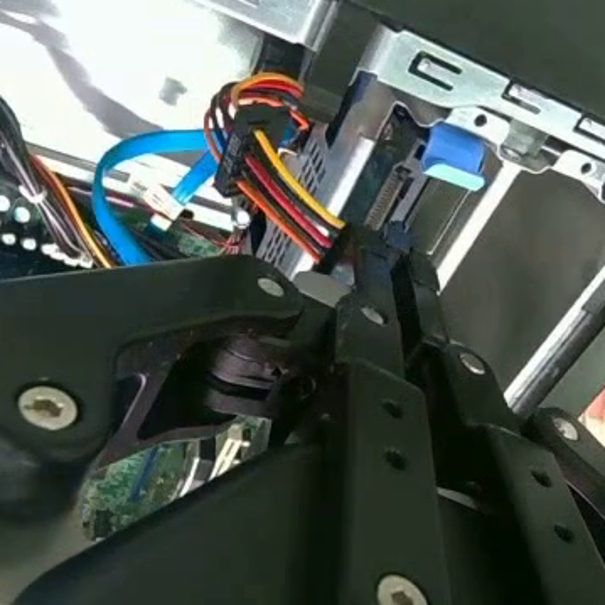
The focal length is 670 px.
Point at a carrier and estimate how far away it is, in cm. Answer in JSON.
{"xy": [454, 154], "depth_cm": 17.5}
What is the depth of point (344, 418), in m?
0.085
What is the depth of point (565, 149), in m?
0.179
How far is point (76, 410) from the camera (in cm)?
7.0
